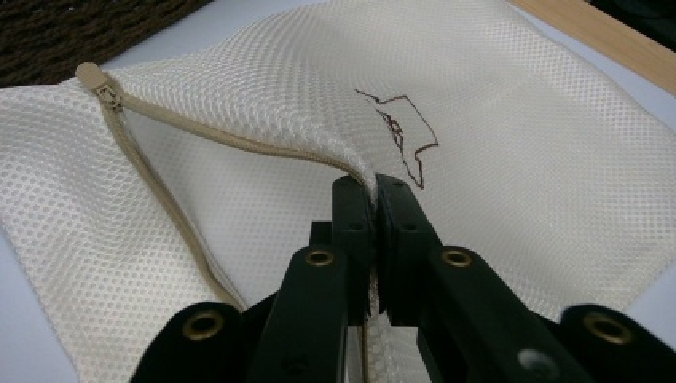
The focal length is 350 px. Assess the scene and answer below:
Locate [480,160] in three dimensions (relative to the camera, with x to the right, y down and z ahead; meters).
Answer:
(0.102, -0.022, 0.247)

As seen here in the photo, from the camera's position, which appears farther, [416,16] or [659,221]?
[416,16]

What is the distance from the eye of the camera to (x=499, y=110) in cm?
26.7

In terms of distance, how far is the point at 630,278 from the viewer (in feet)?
0.694

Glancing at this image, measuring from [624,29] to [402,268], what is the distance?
42.0 centimetres

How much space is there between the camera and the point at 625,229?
226 mm

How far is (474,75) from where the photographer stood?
10.98 inches

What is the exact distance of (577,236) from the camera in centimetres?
22.5

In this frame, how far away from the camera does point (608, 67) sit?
302 mm

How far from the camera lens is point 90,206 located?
17.8cm

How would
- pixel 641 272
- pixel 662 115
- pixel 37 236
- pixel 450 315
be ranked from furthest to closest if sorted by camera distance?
1. pixel 662 115
2. pixel 641 272
3. pixel 37 236
4. pixel 450 315

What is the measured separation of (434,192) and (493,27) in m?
0.165

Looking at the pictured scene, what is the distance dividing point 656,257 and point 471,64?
184 millimetres

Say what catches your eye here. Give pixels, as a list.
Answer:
- tan zipper (120,126)

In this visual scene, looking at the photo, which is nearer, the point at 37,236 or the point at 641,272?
the point at 37,236

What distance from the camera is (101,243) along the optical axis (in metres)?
0.181

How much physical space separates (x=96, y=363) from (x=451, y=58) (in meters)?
0.308

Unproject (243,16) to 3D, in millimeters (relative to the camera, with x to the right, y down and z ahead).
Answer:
(-76, -141, 278)
